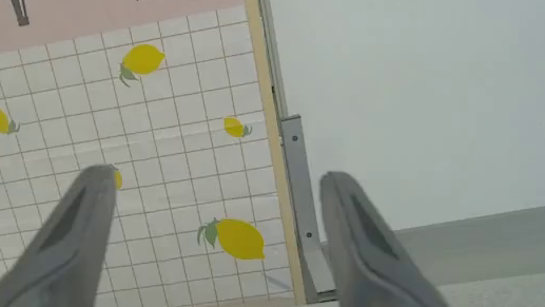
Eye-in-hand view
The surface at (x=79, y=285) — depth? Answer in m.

0.084 m

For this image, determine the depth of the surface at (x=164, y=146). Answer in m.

0.909 m

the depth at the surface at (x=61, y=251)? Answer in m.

0.083 m

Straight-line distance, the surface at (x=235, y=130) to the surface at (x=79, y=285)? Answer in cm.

82.7 cm

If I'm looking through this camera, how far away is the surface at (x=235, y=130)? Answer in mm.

908 mm

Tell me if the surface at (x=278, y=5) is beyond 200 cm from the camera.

no

